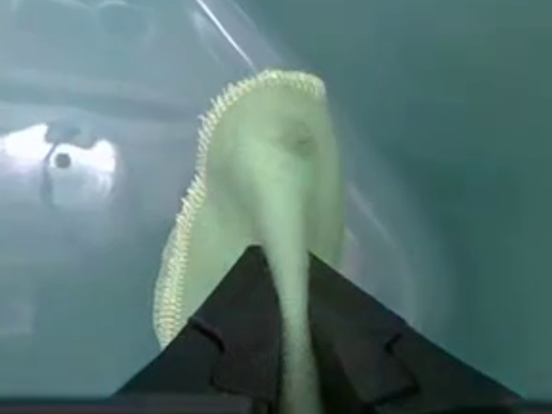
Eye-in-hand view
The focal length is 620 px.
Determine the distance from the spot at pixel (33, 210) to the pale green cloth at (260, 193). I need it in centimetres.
11.1 centimetres
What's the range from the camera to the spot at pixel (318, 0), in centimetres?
16.4 centimetres
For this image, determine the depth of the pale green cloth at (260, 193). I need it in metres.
0.102 metres
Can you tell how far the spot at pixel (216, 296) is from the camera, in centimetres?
8.4 centimetres
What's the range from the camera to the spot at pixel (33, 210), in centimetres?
18.6 centimetres
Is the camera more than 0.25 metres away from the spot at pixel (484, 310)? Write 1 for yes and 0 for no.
0
